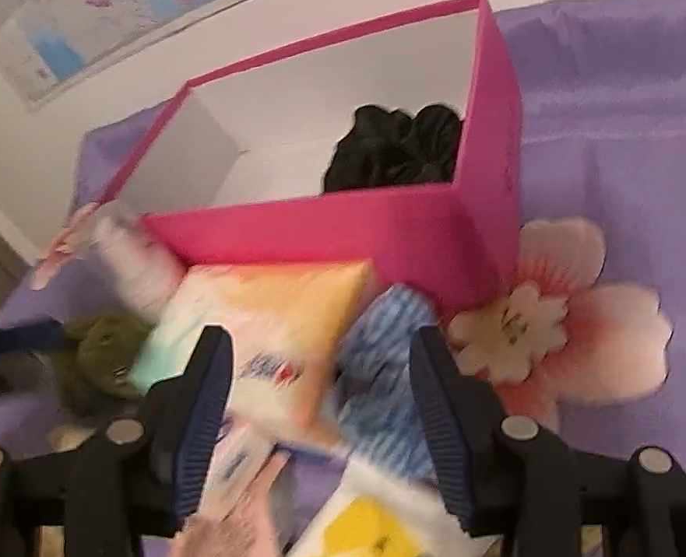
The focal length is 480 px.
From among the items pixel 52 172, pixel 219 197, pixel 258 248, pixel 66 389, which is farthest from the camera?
pixel 52 172

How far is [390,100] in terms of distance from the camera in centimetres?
35.5

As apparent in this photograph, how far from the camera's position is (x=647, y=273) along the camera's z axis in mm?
209

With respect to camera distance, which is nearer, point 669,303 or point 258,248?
point 669,303

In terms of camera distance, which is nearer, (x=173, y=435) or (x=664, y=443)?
(x=173, y=435)

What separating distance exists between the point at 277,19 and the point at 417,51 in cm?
19.0

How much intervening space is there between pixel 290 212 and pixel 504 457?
6.73 inches

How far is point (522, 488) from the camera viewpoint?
0.066 metres

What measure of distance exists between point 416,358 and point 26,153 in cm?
108.7

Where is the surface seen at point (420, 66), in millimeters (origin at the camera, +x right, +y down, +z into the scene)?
(57, -152, 320)

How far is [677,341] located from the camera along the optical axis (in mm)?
182

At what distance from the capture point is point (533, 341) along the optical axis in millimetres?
221

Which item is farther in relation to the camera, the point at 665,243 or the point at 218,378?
the point at 665,243

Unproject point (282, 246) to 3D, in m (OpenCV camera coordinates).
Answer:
(-0.032, -0.017, 0.251)

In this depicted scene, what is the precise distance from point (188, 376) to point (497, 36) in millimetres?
278

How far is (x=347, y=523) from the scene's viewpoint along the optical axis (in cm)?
19.5

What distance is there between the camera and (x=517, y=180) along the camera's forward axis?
27.4 cm

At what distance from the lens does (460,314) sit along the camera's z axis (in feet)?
0.825

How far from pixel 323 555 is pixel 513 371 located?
12.2 centimetres

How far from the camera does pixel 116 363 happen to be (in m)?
0.271

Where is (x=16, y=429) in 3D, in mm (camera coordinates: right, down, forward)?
(-294, 150, 350)

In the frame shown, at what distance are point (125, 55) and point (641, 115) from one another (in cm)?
58.9

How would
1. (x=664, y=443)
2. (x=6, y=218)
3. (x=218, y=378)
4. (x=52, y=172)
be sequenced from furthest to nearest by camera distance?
(x=6, y=218)
(x=52, y=172)
(x=664, y=443)
(x=218, y=378)
